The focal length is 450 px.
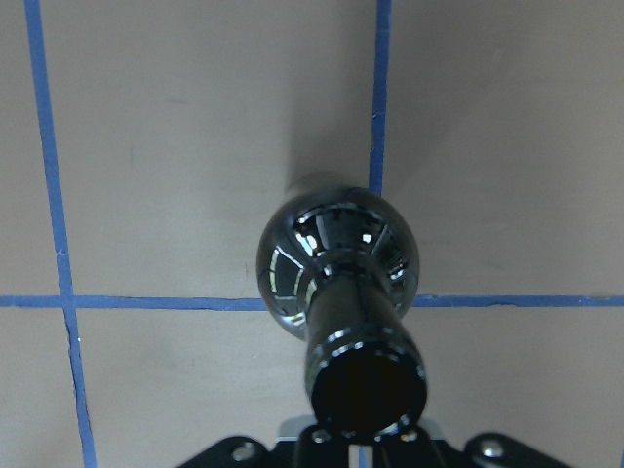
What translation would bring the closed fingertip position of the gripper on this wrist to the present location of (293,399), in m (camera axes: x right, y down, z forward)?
(-0.031, 0.083, 0.224)

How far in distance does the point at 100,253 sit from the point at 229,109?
0.489ft

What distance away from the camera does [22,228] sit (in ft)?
1.12

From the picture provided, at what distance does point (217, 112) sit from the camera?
1.065 ft

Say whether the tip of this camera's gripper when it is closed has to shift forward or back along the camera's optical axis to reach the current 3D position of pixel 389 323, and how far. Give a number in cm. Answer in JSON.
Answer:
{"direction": "back", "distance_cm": 3.9}

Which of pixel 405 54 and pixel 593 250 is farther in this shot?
pixel 593 250

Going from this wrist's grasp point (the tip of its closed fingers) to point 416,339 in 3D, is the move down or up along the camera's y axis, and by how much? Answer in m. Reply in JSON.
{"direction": "down", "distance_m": 0.030}

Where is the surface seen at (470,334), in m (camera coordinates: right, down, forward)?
(0.128, 0.084, 0.374)

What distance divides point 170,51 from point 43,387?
0.957ft

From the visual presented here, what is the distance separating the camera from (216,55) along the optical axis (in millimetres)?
315

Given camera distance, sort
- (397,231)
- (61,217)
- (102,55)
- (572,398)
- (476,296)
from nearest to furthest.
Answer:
(397,231), (102,55), (61,217), (476,296), (572,398)

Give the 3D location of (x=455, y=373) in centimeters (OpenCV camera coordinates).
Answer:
(11.8, 12.0, 38.3)

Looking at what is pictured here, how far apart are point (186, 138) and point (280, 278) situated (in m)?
0.19

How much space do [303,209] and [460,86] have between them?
197mm

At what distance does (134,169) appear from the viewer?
33.3 cm

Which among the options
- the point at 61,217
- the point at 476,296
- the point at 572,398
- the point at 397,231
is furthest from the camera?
the point at 572,398

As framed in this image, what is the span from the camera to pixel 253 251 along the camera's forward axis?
1.152 feet

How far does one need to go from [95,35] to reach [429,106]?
0.24m

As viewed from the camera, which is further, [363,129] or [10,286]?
[10,286]

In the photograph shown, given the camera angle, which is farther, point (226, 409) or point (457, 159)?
point (226, 409)

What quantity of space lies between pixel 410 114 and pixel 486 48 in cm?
6.8

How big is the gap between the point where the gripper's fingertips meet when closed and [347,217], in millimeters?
70

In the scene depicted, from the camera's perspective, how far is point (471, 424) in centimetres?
39.6

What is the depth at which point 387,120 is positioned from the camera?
1.081 ft

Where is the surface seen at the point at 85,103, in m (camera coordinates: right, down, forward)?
(-0.165, -0.092, 0.321)

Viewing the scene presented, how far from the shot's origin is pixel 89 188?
0.34m

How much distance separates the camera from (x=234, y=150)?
332 millimetres
